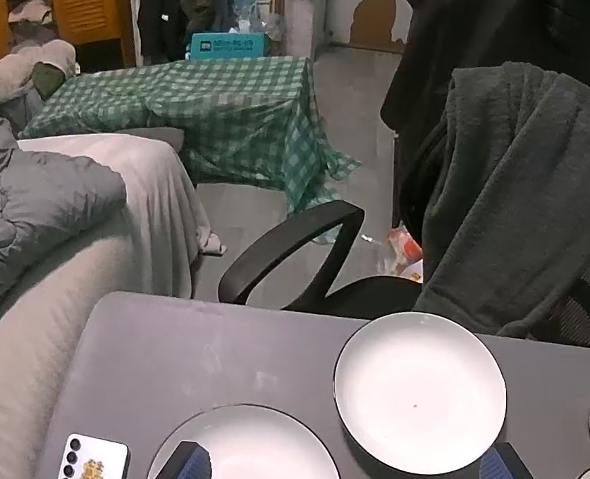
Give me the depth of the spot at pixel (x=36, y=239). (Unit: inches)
Approximately 30.8 inches.

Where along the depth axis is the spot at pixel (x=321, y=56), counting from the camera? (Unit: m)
2.601 meters or so.

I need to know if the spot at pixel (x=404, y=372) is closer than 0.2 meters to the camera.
no

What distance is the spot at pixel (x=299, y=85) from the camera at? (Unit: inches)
Close to 59.1 inches.

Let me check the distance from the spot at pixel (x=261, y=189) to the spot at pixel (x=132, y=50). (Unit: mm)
Close to 1081 millimeters.

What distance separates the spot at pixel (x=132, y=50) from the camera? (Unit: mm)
The depth is 1950 millimeters.

